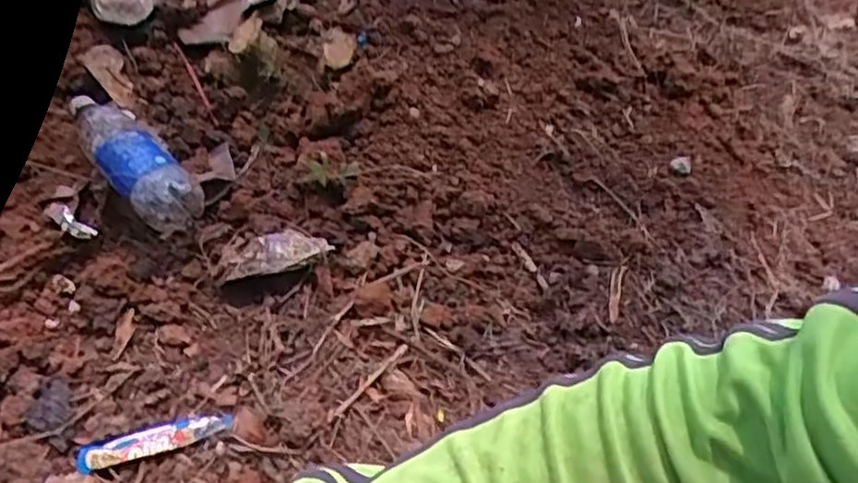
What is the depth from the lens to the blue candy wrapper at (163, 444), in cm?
66.5
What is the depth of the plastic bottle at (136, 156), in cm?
78.9
